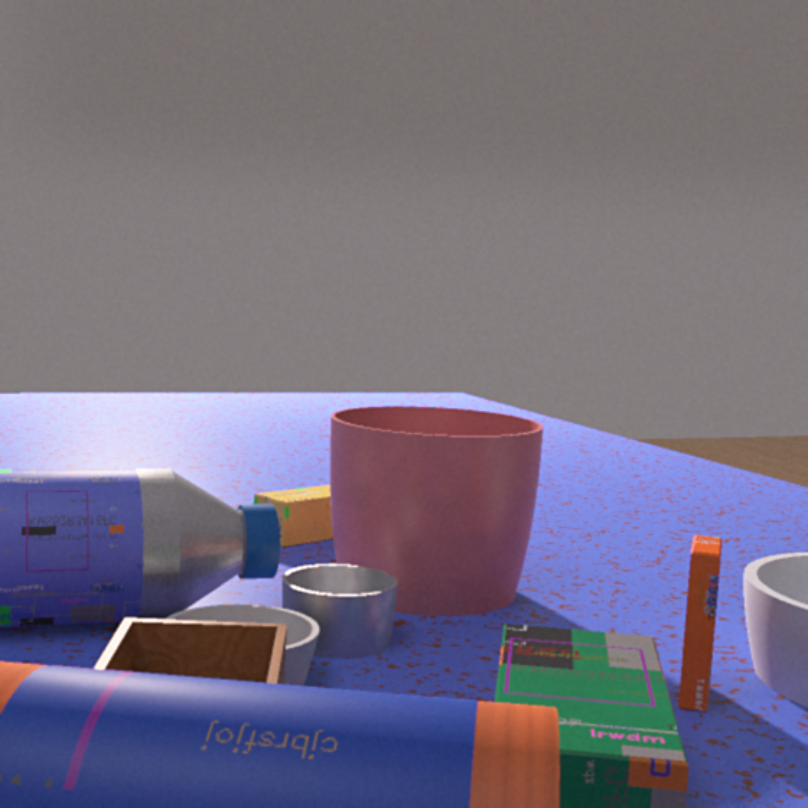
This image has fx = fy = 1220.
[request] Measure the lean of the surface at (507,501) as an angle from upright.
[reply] 3°
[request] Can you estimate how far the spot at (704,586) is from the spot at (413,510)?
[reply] 5.2 inches
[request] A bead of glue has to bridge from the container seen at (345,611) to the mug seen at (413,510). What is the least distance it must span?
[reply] 0.8 inches
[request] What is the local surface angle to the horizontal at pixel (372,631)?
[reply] 84°
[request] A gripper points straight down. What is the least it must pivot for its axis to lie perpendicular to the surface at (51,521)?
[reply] 58°
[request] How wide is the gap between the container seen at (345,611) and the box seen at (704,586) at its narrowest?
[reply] 4.2 inches
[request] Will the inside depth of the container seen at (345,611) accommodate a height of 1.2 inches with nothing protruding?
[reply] nope
